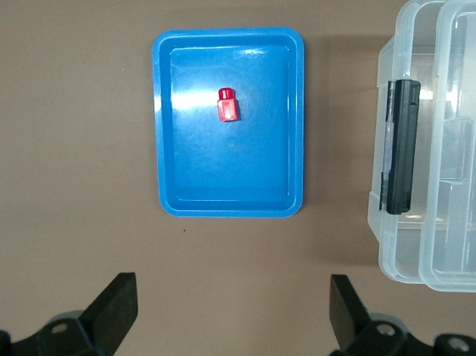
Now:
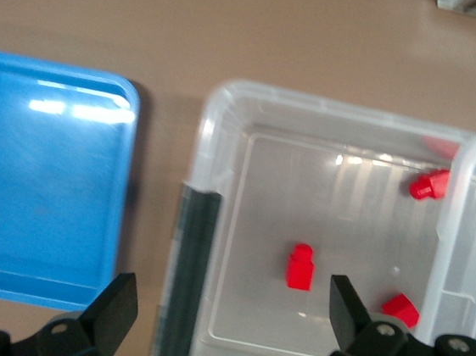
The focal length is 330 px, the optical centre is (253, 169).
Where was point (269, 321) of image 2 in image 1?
[423, 204]
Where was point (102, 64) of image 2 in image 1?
[264, 23]
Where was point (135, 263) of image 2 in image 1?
[311, 175]
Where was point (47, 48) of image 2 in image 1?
[220, 20]
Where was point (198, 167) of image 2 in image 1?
[401, 65]
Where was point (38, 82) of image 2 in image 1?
[218, 48]
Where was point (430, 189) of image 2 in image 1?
out of view
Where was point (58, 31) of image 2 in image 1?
[227, 4]
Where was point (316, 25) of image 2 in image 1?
out of view
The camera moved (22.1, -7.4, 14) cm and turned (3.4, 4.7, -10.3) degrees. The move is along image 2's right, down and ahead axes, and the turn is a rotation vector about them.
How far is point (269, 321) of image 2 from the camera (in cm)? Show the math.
Same point in image 1: (423, 204)
Lens distortion: small
With the camera's turn undone = (423, 204) rotated by (-3.4, -4.7, 10.3) degrees = (381, 249)
Disparity in x = 381 − 269 = 112 px
Pixels from centre = 381 − 253 = 128 px
Depth = (focal length × move right − pixels from centre × move ahead) ÷ disparity = (330 × 22.1 − 128 × 14) ÷ 112 = (7293 − 1792) ÷ 112 = 5501 ÷ 112 = 49.1 cm
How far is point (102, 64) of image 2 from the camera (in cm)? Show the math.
Same point in image 1: (264, 23)
Lens distortion: small
With the camera's turn undone = (264, 23) rotated by (-3.4, -4.7, 10.3) degrees = (261, 48)
Disparity in x = 261 − 102 = 159 px
Pixels from centre = 261 − 253 = 8 px
Depth = (focal length × move right − pixels from centre × move ahead) ÷ disparity = (330 × 22.1 − 8 × 14) ÷ 159 = (7293 − 112) ÷ 159 = 7181 ÷ 159 = 45.2 cm
